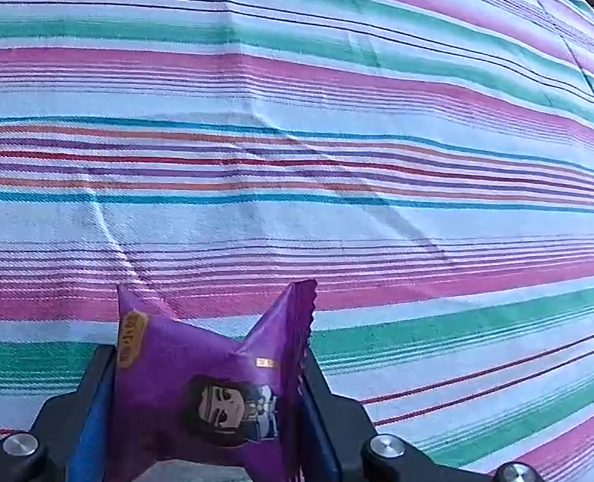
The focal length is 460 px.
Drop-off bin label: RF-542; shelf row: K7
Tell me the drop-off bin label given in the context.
The drop-off bin label is RF-542.
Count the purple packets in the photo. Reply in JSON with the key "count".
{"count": 1}
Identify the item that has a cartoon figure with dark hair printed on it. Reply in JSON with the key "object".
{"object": "purple wrapped packet"}
Checking: how far is the purple candy wrapper located at (x=213, y=401) from the spot at (x=331, y=436)?
2.6cm.
How far is the purple candy wrapper located at (x=213, y=401) from me, looking through this camera?
9.0cm.
Estimate depth: the spot at (x=525, y=231).
21.1cm.
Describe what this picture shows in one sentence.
A gripper with dark jaws holds a shiny purple packet with a cartoon character on it, above a cloth with colorful stripes.
